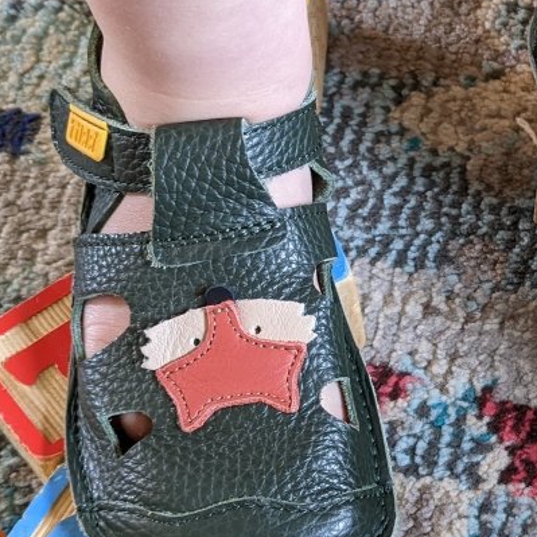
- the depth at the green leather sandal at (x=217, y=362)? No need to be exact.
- 0.37 m
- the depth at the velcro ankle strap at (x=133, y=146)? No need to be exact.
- 0.37 m
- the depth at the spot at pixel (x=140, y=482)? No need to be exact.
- 0.37 m
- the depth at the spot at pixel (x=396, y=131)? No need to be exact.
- 0.47 m
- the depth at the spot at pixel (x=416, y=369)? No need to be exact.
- 0.43 m
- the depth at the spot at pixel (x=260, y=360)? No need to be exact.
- 0.37 m
